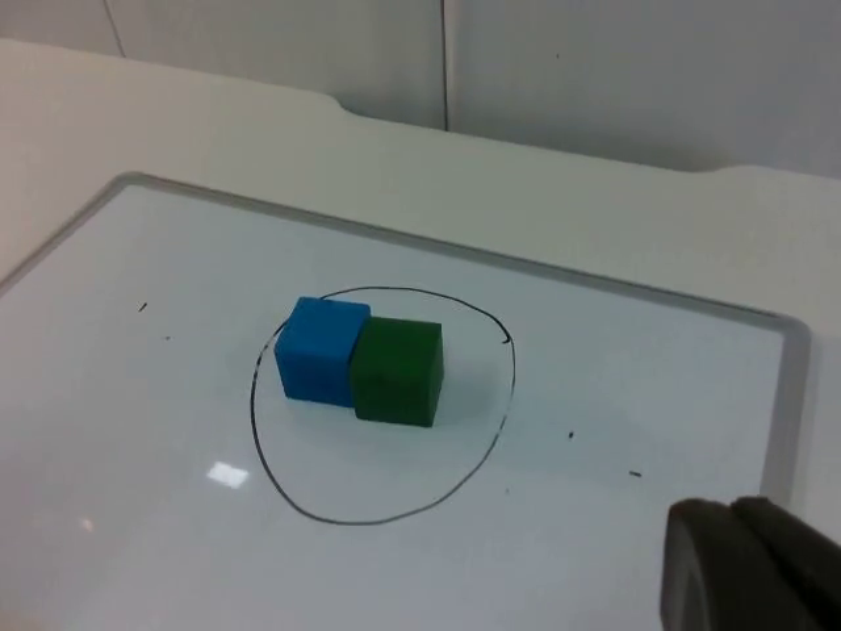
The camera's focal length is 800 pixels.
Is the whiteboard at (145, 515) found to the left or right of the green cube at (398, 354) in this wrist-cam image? left
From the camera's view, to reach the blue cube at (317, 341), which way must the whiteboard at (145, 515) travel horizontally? right
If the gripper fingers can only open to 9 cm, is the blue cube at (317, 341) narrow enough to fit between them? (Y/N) Y
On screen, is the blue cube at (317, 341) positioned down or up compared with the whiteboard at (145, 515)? up
